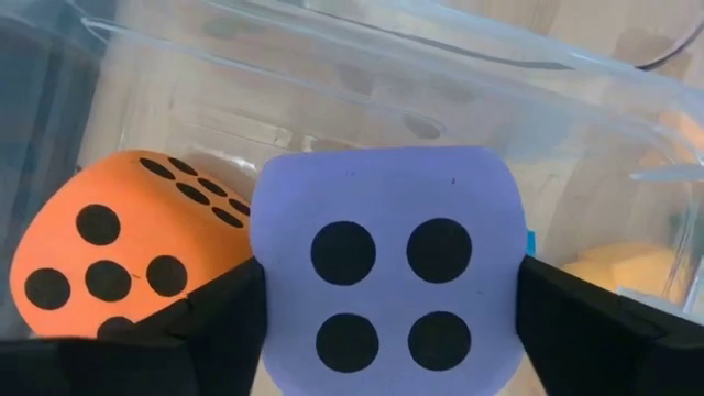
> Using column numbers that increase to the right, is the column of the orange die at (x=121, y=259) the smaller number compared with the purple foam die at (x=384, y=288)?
yes
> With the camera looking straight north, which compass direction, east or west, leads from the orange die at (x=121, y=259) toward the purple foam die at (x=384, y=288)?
east
